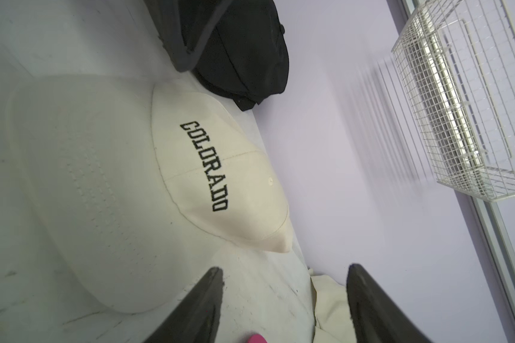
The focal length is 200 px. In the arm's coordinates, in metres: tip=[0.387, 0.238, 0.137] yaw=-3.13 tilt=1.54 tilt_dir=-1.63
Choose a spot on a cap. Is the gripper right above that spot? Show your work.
Cap: pixel (146, 176)
Spot straight below the gripper: (108, 328)
Gap right in the image ≈ -0.046 m, ignoring height (the point only appears right of the landing spot because of the viewpoint)
Gap up in the image ≈ 0.090 m
Image right, in the arm's axes = (cos(yaw), sin(yaw)) = (cos(-3.13), sin(-3.13)) = (-1.000, -0.012)
Image up, in the arm's axes = (-sin(yaw), cos(yaw)) = (0.012, -1.000)
Move = gap right × image right + gap up × image up = -0.046 × (-1.000, -0.012) + 0.090 × (0.012, -1.000) = (0.047, -0.089) m
Target = tip + move = (0.387, 0.238) + (0.047, -0.089) = (0.434, 0.149) m
Length of the move = √(0.047² + (-0.089)²) = 0.101 m
Lined up (within 0.02 m)? 0.101 ≥ 0.02, so no
